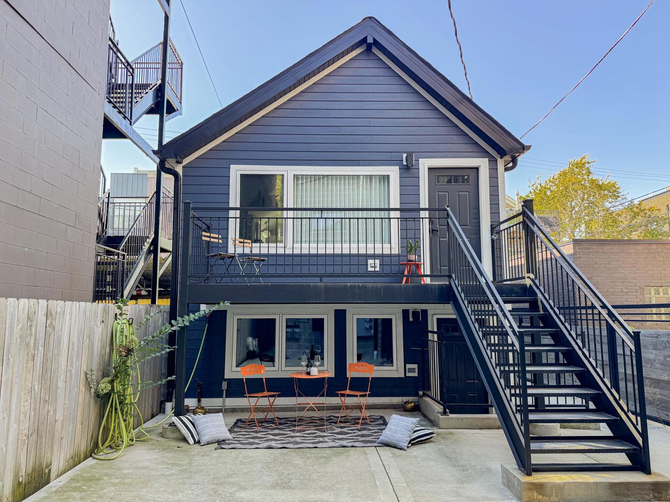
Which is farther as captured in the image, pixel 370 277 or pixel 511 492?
pixel 370 277

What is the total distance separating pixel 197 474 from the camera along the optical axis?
4371 mm

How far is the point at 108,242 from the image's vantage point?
8609mm

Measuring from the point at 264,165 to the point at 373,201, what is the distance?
1868mm

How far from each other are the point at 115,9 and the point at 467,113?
23.6ft

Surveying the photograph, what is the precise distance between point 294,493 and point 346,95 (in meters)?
6.12

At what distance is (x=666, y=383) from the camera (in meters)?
6.27

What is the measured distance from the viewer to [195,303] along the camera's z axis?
6.07 metres

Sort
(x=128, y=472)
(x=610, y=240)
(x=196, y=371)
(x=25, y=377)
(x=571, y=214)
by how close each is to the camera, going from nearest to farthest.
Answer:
(x=25, y=377)
(x=128, y=472)
(x=196, y=371)
(x=610, y=240)
(x=571, y=214)

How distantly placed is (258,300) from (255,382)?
2.08 m

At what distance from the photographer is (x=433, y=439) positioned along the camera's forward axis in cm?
549

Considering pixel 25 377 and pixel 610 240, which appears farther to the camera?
pixel 610 240

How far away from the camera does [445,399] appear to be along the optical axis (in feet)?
20.2

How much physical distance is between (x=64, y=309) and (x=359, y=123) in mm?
5280

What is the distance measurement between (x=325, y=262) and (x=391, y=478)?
9.09 ft

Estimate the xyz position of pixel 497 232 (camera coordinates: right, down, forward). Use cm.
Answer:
(250, -29, 722)

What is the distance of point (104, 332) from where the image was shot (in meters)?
5.05

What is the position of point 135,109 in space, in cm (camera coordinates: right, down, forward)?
(-382, -271, 898)

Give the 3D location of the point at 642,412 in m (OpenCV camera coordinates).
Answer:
(2.57, 1.35, 3.91)

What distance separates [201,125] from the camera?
711 centimetres

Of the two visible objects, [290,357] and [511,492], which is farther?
[290,357]

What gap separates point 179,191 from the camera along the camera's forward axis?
285 inches

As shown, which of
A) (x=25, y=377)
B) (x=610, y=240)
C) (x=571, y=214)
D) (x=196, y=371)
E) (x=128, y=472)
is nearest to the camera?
(x=25, y=377)
